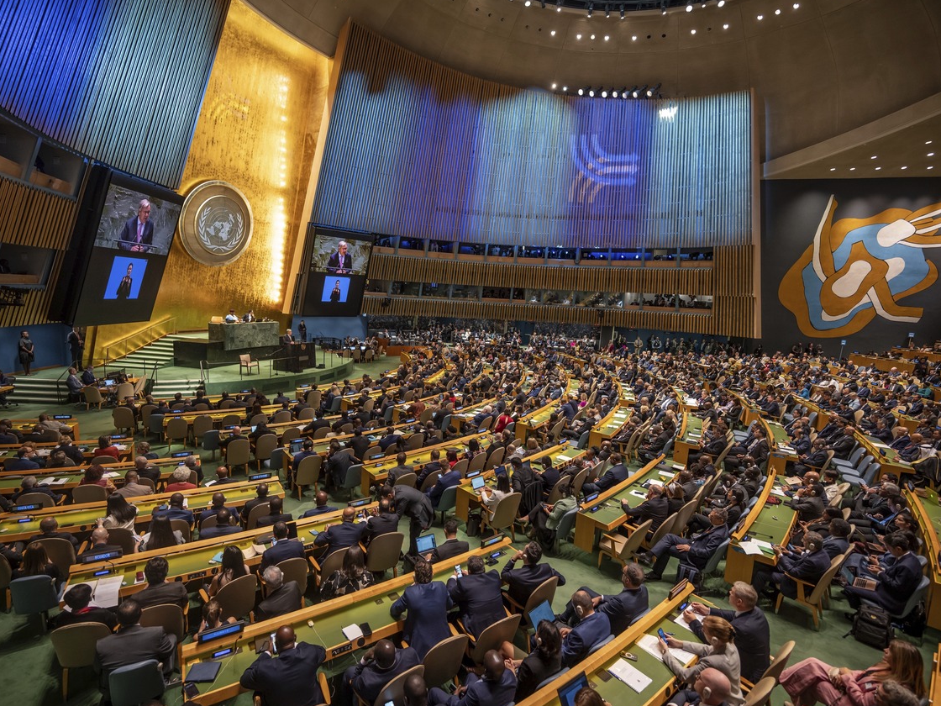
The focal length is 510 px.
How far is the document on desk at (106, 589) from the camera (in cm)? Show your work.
Endpoints: (108, 576), (108, 608)
Physical size ≈ 27.1 cm
Size in pixels = 608 - 576 = 32 px
Distance from the camera = focal length * physical size / size in pixels = 510 * 27.1 / 32 = 431.9 cm
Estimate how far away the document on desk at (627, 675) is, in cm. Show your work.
Endpoints: (613, 663), (646, 687)
Physical size ≈ 29.5 cm
Size in pixels = sqrt((646 - 613)^2 + (687 - 663)^2) = 41 px
Distance from the camera = focal length * physical size / size in pixels = 510 * 29.5 / 41 = 367.0 cm
